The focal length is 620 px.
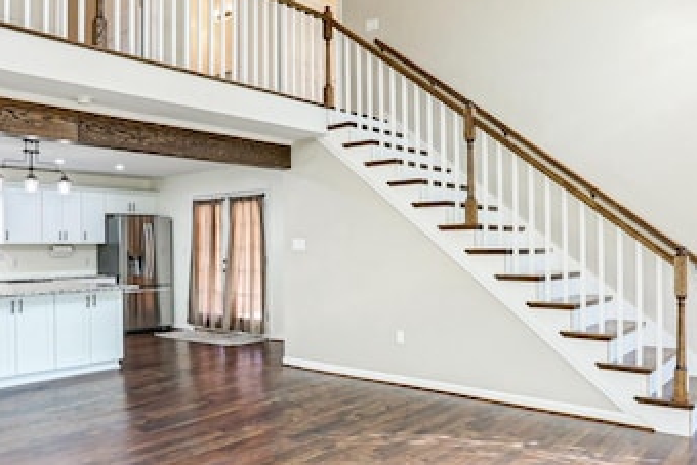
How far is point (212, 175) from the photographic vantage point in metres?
9.20

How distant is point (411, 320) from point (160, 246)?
17.4ft

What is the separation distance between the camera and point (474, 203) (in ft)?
17.4

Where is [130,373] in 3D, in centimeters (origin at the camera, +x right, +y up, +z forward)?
(-225, -146, 615)

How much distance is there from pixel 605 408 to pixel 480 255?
4.83 feet

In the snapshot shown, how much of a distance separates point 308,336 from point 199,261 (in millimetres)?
3654

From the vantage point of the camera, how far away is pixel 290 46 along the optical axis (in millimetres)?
6685

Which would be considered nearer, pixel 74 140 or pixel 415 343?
pixel 74 140

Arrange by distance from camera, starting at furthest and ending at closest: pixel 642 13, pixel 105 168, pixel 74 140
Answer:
pixel 105 168 > pixel 642 13 > pixel 74 140

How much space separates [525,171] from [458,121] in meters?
0.83

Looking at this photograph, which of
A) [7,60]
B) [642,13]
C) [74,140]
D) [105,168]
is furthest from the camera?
[105,168]

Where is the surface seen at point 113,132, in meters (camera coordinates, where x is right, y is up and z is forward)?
(-1.87, 0.79, 4.80)

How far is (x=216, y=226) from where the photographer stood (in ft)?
30.6

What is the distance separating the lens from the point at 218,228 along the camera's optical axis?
930 cm

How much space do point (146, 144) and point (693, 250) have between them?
4549 mm

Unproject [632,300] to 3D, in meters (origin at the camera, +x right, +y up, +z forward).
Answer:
(2.41, -0.59, 5.42)

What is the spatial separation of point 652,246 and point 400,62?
330 cm

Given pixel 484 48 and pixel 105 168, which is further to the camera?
pixel 105 168

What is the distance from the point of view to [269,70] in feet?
22.2

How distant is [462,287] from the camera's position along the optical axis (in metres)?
5.30

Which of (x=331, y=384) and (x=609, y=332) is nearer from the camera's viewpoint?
(x=609, y=332)

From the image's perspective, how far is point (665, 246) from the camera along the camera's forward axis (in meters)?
5.30

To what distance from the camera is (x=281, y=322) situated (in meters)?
8.54
